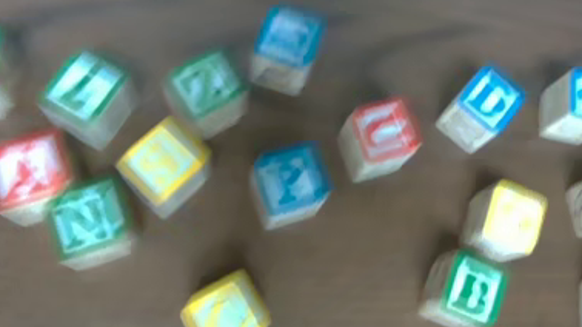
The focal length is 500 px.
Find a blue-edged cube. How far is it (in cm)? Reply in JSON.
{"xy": [288, 181], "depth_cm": 25.1}
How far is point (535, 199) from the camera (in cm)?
27.1
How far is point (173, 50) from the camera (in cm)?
28.9
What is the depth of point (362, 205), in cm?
28.8
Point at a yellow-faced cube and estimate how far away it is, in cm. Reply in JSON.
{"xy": [227, 315], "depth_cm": 23.1}
